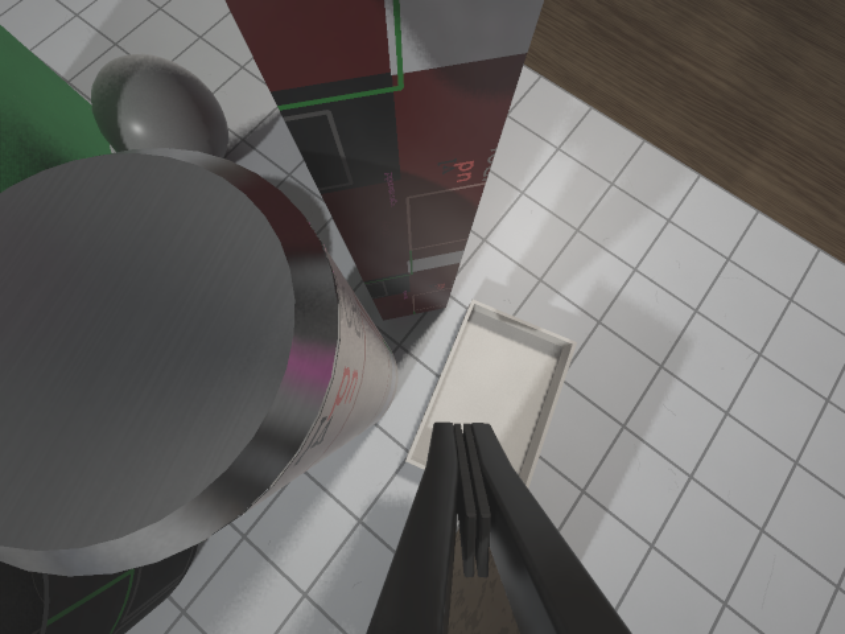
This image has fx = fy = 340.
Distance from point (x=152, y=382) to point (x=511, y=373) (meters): 0.152
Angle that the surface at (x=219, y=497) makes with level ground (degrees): 45
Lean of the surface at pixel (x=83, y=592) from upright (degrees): 0
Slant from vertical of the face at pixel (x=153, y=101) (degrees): 54
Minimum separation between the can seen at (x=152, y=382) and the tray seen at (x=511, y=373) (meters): 0.016
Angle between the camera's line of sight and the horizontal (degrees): 77
